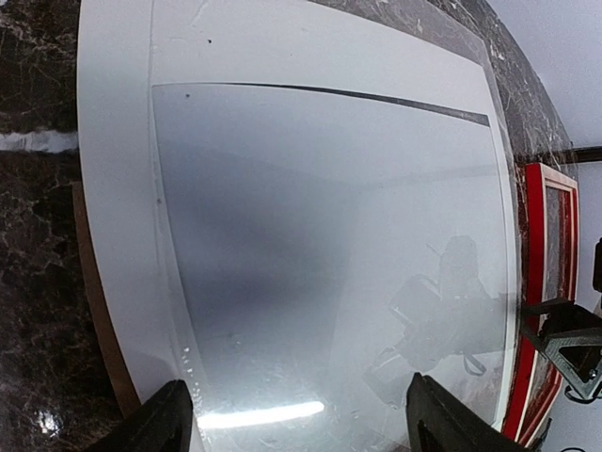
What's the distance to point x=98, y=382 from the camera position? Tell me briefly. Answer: 9 centimeters from the camera.
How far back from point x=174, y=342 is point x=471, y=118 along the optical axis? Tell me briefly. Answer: Looks like 11 centimeters.
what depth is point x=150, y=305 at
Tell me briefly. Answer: 10 centimeters from the camera.
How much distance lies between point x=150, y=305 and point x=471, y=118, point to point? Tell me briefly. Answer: Just about 24 centimeters.
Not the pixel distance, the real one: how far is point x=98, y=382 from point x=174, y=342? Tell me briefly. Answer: Roughly 3 centimeters in a straight line.
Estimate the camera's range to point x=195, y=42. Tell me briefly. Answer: Looks like 10 centimeters.
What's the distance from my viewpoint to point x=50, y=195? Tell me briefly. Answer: 8 centimeters from the camera.
